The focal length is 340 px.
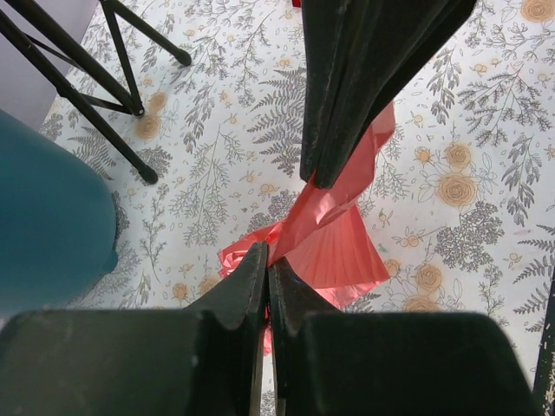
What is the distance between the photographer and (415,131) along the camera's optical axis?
411 millimetres

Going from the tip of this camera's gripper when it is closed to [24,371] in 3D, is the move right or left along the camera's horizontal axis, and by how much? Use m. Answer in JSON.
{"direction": "left", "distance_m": 0.021}

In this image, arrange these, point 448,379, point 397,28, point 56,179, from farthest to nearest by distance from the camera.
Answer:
point 56,179
point 397,28
point 448,379

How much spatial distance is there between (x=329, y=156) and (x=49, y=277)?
1.141 ft

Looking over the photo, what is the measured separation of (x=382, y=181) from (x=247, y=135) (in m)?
0.18

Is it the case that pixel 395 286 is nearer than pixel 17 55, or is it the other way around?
pixel 395 286

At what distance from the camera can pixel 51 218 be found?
0.32 meters

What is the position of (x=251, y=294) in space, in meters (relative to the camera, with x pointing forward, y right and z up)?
(0.090, -0.005, -0.022)

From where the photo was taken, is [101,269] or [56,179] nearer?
[56,179]

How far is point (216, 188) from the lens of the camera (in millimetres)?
442

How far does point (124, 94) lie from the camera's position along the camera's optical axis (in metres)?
0.44

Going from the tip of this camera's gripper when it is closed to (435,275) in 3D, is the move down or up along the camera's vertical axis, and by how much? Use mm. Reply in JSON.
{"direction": "down", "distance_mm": 52}

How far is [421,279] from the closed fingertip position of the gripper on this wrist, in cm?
28.2

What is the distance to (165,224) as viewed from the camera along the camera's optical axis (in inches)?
17.44

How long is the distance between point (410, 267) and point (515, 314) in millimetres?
110

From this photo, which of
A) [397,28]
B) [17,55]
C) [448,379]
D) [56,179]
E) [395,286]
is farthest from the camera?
[17,55]

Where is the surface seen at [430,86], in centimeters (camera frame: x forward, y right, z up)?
(42.1, 20.0, 15.6)

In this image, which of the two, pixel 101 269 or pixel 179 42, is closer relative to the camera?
pixel 101 269

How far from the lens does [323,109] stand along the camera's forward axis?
3.81 inches

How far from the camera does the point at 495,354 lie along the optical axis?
31 millimetres

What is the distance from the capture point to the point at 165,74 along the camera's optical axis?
0.50 m

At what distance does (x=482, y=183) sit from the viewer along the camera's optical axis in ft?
1.25

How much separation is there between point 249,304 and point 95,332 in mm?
55

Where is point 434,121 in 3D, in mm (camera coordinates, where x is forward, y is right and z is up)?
(409, 199, 108)

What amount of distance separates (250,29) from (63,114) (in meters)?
0.31

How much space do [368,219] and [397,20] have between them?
1.104 feet

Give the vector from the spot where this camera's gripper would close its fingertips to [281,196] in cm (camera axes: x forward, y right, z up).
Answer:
(27.3, 1.5, 3.6)
